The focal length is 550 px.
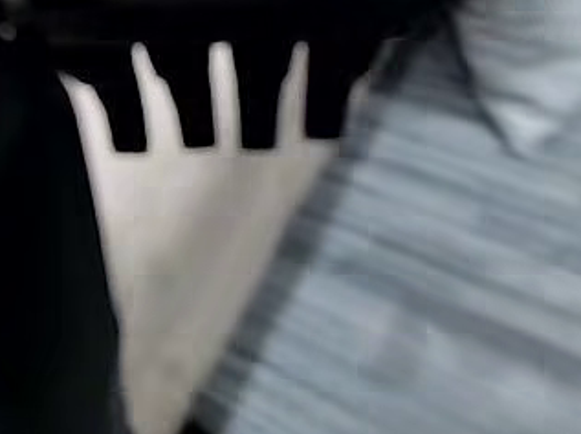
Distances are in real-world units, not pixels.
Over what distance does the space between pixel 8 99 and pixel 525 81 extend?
0.677 metres

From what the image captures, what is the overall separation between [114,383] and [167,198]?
0.249 meters

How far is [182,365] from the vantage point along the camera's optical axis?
48.4 cm

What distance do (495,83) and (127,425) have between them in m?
0.660

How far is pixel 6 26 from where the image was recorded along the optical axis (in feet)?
0.215

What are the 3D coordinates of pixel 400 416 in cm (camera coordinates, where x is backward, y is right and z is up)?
(-60.4, 11.0, -20.0)

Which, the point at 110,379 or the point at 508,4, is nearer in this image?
the point at 110,379

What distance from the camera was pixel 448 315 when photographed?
63.8 centimetres

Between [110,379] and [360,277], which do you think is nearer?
[110,379]

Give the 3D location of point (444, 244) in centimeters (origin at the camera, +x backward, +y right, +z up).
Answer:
(-66.8, 17.7, -3.0)

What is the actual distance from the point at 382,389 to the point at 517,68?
389 millimetres

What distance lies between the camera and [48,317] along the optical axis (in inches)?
2.99

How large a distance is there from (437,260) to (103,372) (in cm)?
60.3

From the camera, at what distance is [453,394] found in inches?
23.95

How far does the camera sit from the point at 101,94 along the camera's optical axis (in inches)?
4.71

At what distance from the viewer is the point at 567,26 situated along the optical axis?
1.964 feet

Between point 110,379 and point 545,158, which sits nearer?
point 110,379

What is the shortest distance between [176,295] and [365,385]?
11.54 inches

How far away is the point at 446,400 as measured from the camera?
0.607 metres

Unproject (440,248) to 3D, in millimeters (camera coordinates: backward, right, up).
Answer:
(-667, 173, -34)

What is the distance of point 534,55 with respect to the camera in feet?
2.050
